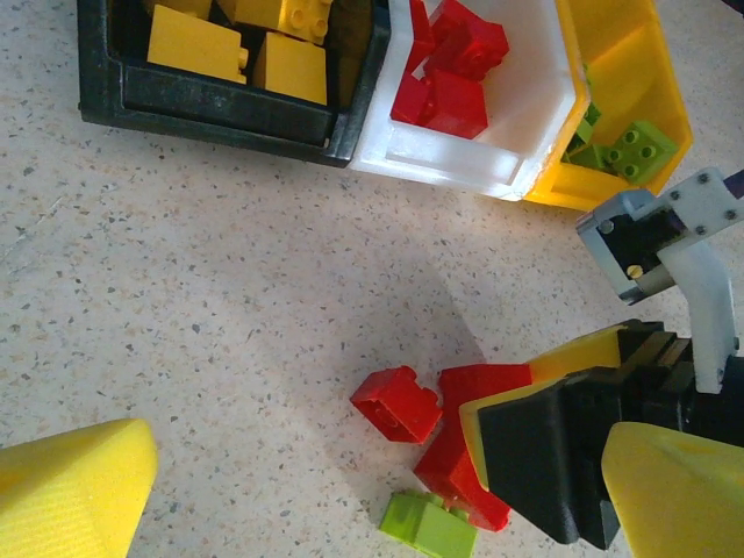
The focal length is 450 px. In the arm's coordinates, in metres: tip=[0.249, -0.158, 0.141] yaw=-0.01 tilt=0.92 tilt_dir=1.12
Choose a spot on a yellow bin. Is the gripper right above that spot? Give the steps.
Yellow bin: at (621, 45)
Going straight down, the gripper lands at: (237, 436)
Error right in the image ≈ 0.254 m
Error up in the image ≈ 0.294 m
Image right, in the arm's axes = (cos(yaw), sin(yaw)) = (cos(-0.01), sin(-0.01)) = (1.000, -0.010)
Image up, in the arm's axes = (-sin(yaw), cos(yaw)) = (0.010, 1.000)
Move = error right × image right + error up × image up = 0.254 × (1.000, -0.010) + 0.294 × (0.010, 1.000) = (0.257, 0.291) m
New position = tip + move = (0.249, -0.158) + (0.257, 0.291) = (0.506, 0.133) m
Distance to move = √(0.257² + 0.291²) = 0.388 m
Lined up (within 0.02 m)? 0.388 ≥ 0.02, so no
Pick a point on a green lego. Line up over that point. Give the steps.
Green lego: at (642, 151)
Going straight down, the gripper lands at: (237, 436)
Error right in the image ≈ 0.237 m
Error up in the image ≈ 0.185 m
Image right, in the arm's axes = (cos(yaw), sin(yaw)) = (cos(-0.01), sin(-0.01)) = (1.000, -0.010)
Image up, in the arm's axes = (-sin(yaw), cos(yaw)) = (0.010, 1.000)
Move = error right × image right + error up × image up = 0.237 × (1.000, -0.010) + 0.185 × (0.010, 1.000) = (0.239, 0.183) m
New position = tip + move = (0.249, -0.158) + (0.239, 0.183) = (0.488, 0.025) m
Distance to move = √(0.239² + 0.183²) = 0.301 m
Lined up already (within 0.02 m)? 0.301 ≥ 0.02, so no
